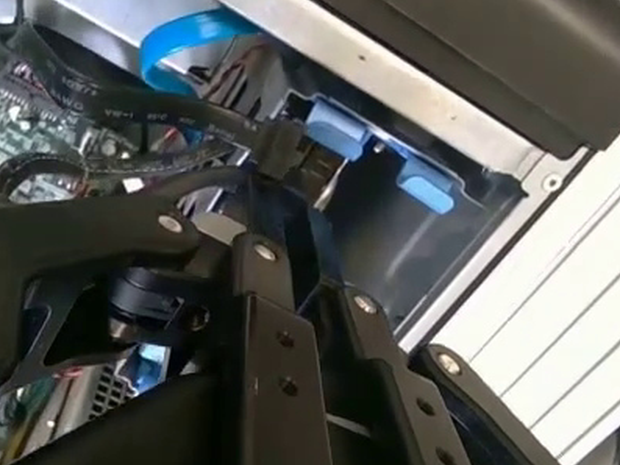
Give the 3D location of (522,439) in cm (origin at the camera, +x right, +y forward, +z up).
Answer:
(3.7, 10.9, -3.6)

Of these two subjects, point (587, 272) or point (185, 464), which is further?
point (587, 272)

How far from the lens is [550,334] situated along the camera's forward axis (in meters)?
0.408

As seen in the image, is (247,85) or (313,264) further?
(247,85)

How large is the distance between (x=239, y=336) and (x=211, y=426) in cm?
1.5

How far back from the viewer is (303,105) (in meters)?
0.168

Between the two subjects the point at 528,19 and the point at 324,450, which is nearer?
the point at 324,450

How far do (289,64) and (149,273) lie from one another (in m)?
0.090

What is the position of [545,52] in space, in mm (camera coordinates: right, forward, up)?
(55, 152, 43)

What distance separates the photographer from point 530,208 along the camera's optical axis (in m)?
0.172

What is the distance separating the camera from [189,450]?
0.075 m

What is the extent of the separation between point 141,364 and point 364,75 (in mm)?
113

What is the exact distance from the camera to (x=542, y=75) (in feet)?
0.503

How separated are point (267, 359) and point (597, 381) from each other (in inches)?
16.00

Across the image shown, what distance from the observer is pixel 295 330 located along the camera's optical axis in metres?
0.099

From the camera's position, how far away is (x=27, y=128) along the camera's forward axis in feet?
0.965

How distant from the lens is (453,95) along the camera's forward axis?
0.506ft
